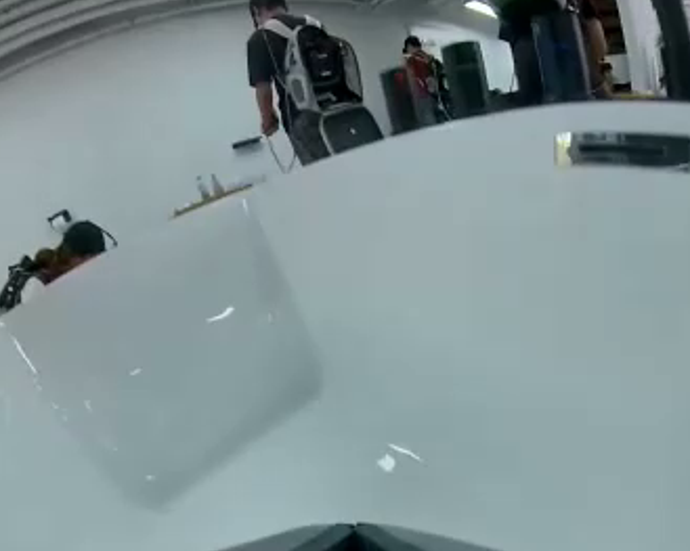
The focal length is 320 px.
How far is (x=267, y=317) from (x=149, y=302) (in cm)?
22.9

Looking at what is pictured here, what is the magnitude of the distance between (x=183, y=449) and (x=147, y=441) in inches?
2.80

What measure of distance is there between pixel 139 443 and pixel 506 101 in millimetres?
2486

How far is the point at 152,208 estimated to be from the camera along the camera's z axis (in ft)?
8.001

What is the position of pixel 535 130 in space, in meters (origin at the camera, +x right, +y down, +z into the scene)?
(0.144, -0.121, 0.228)

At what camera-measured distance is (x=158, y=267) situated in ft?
1.875

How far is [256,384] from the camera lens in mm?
598

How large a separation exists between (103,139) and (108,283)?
2.452 metres

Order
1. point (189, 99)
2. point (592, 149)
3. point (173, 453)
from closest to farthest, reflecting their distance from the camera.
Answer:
1. point (592, 149)
2. point (173, 453)
3. point (189, 99)

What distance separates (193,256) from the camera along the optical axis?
59.7 cm

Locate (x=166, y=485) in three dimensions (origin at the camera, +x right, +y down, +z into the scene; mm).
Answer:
(-355, 378, 469)

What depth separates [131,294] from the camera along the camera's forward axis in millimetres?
541

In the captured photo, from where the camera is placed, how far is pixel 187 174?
8.436 feet

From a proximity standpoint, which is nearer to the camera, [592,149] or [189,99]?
[592,149]

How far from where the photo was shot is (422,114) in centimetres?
320.5

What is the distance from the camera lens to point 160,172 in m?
2.450

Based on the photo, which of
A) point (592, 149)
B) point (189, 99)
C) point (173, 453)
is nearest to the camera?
point (592, 149)

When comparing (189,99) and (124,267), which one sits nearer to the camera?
(124,267)

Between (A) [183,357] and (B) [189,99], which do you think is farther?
(B) [189,99]

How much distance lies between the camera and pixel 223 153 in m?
2.702

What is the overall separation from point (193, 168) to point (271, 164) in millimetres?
677

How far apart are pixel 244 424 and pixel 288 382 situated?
0.408 feet

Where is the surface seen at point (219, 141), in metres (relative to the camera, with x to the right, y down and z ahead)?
(-1.052, -1.180, 2.674)
